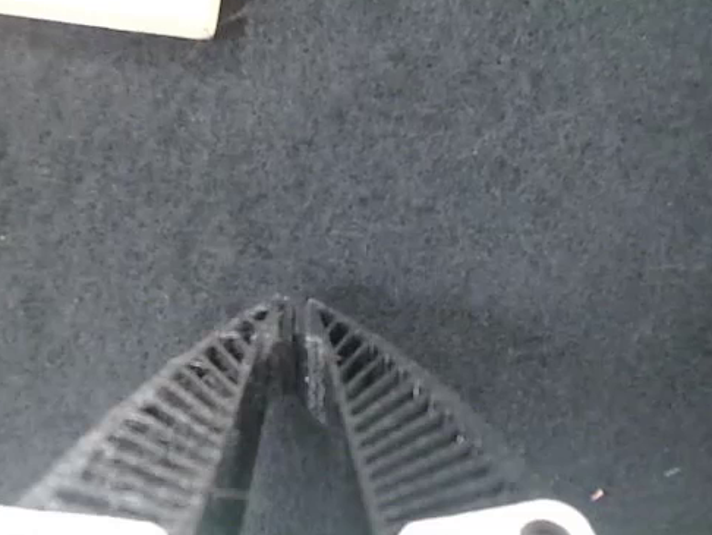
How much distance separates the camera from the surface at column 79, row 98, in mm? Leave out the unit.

133

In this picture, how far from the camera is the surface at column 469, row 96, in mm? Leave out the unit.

136

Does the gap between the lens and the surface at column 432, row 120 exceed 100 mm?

yes

